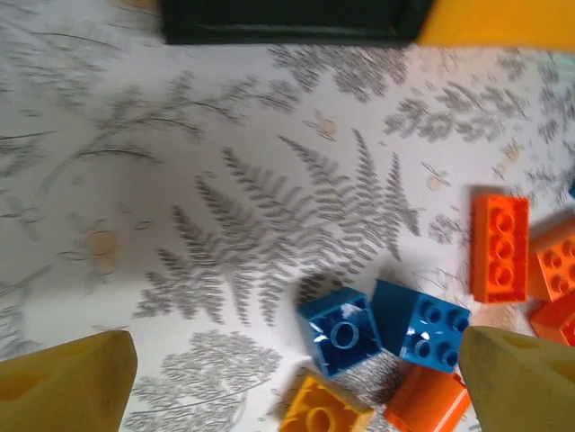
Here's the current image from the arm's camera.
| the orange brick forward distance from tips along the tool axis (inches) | 4.5 |
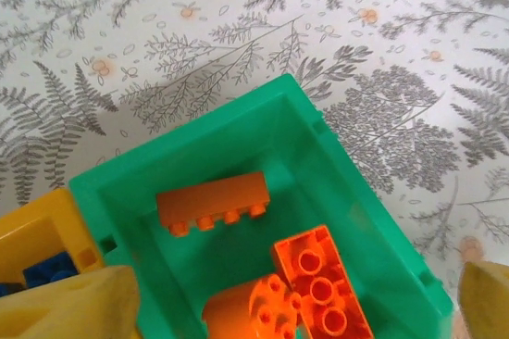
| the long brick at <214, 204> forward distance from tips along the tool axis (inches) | 4.1 |
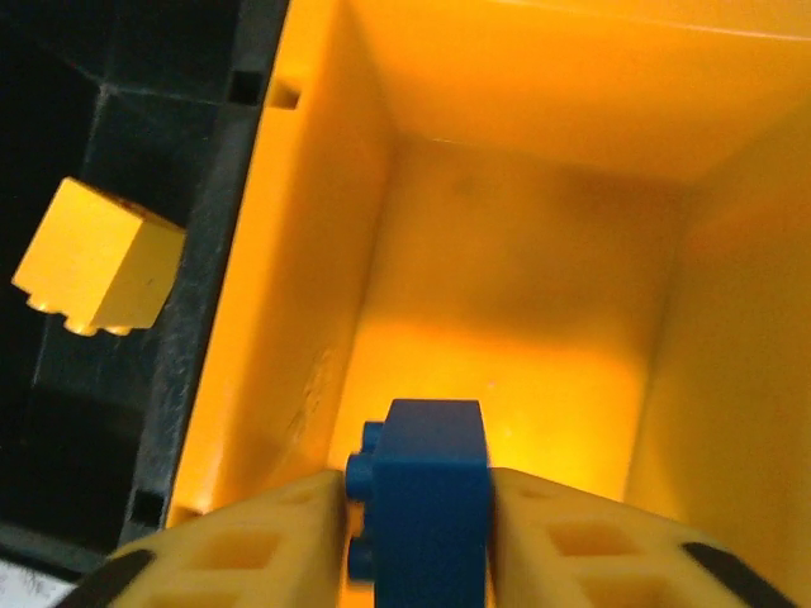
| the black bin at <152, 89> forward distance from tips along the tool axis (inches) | 5.3 |
